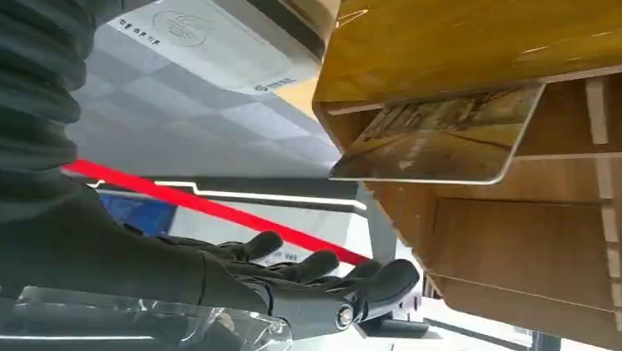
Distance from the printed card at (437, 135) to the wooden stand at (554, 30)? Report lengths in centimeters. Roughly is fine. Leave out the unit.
4
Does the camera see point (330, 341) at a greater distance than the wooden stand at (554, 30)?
Yes.
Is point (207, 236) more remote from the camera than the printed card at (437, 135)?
Yes.
